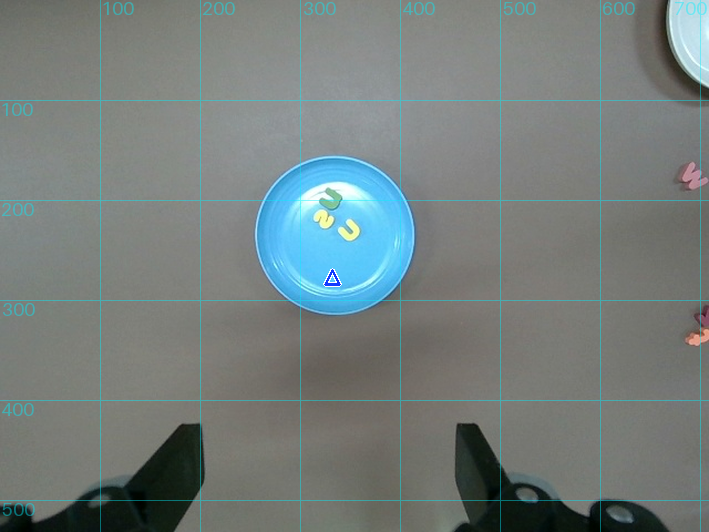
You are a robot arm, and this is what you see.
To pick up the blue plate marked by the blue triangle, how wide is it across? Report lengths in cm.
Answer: That'd be about 19.7 cm.
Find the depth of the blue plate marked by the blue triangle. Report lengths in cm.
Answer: Approximately 55.9 cm.
